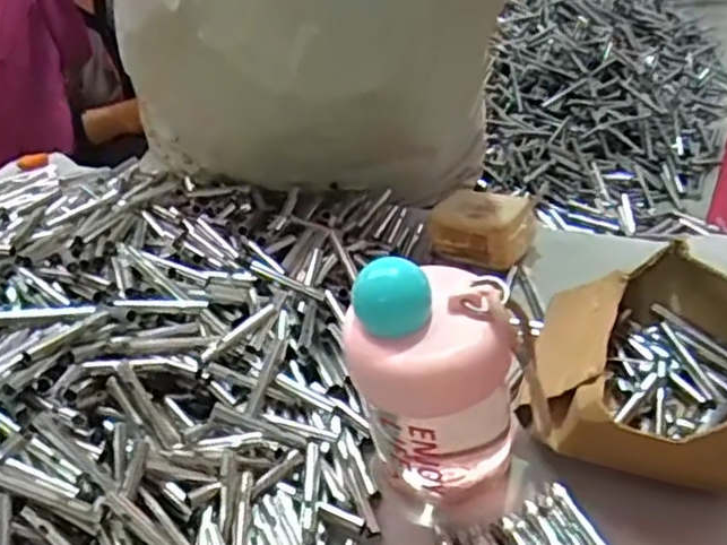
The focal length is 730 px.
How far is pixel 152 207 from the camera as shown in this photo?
660mm

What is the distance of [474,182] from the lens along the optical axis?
0.92 m

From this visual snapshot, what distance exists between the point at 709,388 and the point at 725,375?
0.072 ft

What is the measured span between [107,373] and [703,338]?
1.356 ft

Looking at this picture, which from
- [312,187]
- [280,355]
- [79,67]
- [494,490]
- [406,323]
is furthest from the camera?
[79,67]

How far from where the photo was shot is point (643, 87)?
46.39 inches

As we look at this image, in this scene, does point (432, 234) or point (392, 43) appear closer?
point (392, 43)

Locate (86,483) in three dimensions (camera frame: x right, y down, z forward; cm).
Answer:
(-16.3, 12.4, 42.4)

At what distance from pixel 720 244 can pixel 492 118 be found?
0.46 metres

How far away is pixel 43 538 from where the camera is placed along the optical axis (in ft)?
1.31

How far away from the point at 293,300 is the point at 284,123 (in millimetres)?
149

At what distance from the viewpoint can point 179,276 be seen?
0.56 meters

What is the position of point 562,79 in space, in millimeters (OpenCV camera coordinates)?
(300, -291, 1104)

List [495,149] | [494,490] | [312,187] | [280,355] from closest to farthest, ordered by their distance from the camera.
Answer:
[494,490], [280,355], [312,187], [495,149]

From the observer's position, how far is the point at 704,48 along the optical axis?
1.43 m

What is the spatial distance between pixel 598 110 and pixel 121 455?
88.9 centimetres

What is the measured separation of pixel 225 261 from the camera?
59.0 centimetres

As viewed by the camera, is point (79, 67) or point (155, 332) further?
point (79, 67)

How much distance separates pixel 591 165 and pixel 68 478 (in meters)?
0.84

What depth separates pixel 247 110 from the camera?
2.008ft

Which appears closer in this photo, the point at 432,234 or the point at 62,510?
the point at 62,510

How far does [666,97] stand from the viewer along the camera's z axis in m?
1.20

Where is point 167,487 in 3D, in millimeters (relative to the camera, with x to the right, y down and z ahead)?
(-122, 135, 451)
